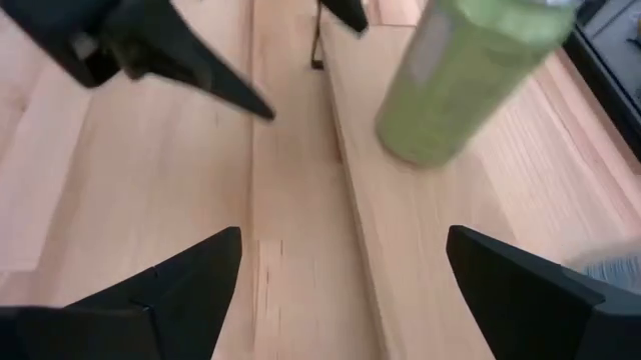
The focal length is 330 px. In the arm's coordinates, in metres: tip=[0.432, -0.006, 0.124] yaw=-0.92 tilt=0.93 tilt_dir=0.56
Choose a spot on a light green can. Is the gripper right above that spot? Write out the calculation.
Light green can: pixel (484, 40)
Where the gripper would land: (309, 310)
Gap right in the image ≈ 0.062 m
Gap up in the image ≈ 0.090 m
Image right, in the arm's axes = (cos(yaw), sin(yaw)) = (cos(-0.92), sin(-0.92)) = (0.606, -0.796)
Image up, in the arm's axes = (-sin(yaw), cos(yaw)) = (0.796, 0.606)
Move = gap right × image right + gap up × image up = 0.062 × (0.606, -0.796) + 0.090 × (0.796, 0.606) = (0.109, 0.005) m
Target = tip + move = (0.432, -0.006) + (0.109, 0.005) = (0.541, -0.001) m
Length of the move = √(0.109² + 0.005²) = 0.109 m
Lined up (within 0.02 m)? 0.109 ≥ 0.02, so no
